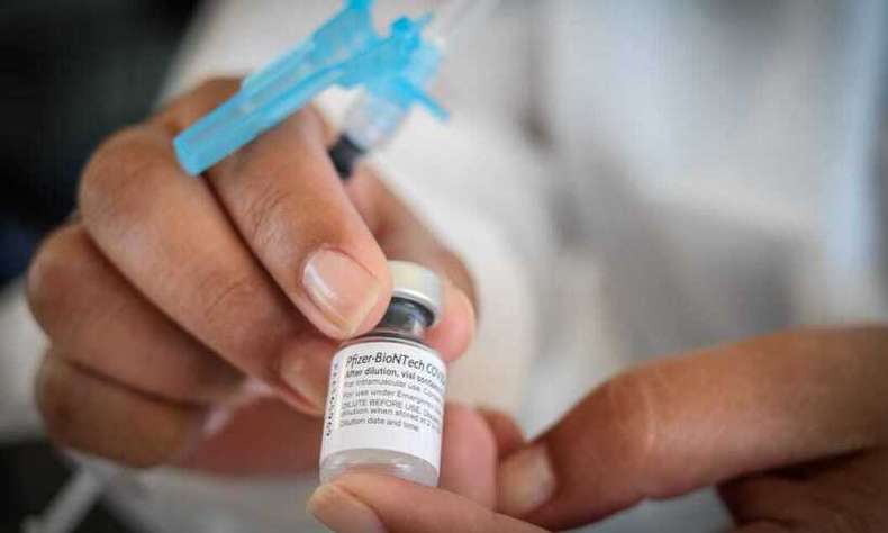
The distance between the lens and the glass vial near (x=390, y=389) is eight inches.
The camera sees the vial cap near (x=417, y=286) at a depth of nine inches.
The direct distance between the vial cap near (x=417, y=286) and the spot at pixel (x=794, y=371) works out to three inches.
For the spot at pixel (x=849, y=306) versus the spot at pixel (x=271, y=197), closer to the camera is the spot at pixel (x=271, y=197).
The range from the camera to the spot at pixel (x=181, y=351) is ten inches.
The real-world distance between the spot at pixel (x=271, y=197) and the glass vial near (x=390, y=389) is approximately two inches.
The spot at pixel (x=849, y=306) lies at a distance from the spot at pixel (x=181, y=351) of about six inches.
